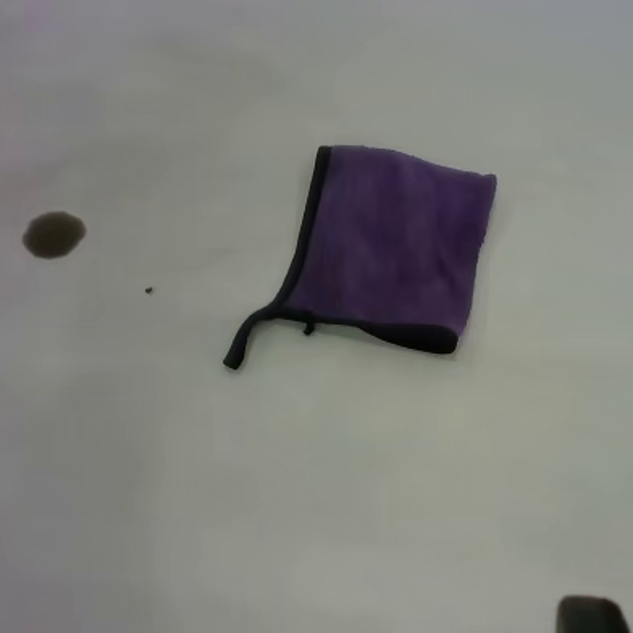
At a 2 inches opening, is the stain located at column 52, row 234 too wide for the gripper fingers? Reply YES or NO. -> NO
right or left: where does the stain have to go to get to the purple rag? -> right
